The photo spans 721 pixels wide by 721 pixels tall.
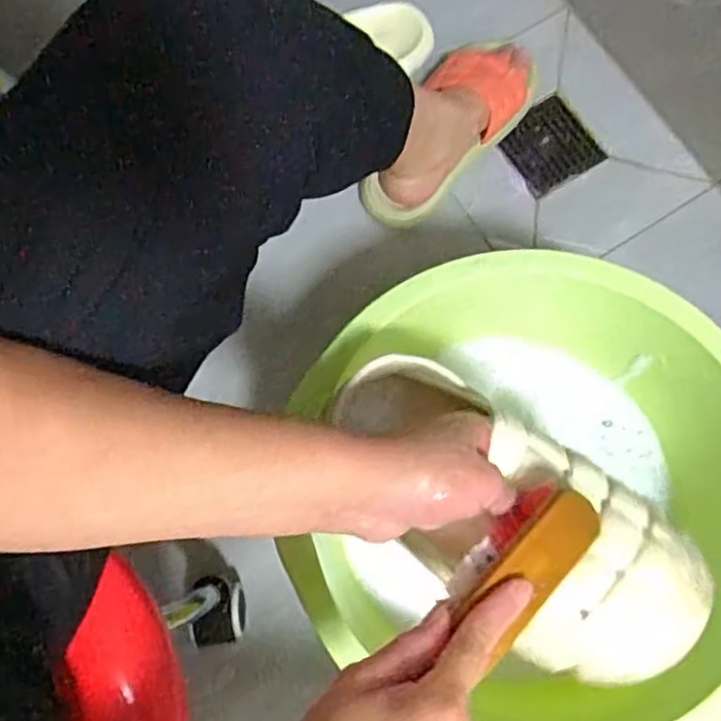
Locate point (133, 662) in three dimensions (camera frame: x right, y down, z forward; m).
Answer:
(-0.139, 0.185, 0.420)

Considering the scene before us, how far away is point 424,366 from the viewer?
46.3 cm

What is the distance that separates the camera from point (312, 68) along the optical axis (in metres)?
0.379

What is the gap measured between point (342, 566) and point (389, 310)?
0.246 meters

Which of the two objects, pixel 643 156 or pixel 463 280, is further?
pixel 643 156

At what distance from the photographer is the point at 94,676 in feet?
1.320

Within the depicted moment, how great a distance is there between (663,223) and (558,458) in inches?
17.78

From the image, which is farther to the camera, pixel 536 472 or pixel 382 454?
pixel 536 472

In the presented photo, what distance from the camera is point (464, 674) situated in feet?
1.017

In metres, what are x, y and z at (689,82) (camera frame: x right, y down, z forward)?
(0.324, -0.273, 0.675)

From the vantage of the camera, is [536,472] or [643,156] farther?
[643,156]

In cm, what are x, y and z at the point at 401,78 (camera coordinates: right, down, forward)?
(3.1, -21.1, 51.3)

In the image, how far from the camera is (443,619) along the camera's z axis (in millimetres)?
341

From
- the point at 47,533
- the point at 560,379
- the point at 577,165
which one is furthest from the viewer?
the point at 577,165

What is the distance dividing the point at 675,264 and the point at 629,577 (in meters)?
0.476

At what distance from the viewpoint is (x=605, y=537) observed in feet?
1.287

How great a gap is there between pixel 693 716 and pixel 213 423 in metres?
0.385

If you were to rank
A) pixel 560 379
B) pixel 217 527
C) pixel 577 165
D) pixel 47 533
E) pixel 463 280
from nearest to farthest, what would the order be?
pixel 47 533, pixel 217 527, pixel 463 280, pixel 560 379, pixel 577 165

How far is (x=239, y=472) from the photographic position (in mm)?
325

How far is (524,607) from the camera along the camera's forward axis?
0.348 metres

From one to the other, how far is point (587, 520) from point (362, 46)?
327 millimetres

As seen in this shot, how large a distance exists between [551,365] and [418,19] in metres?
0.407

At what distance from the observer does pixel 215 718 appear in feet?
1.989
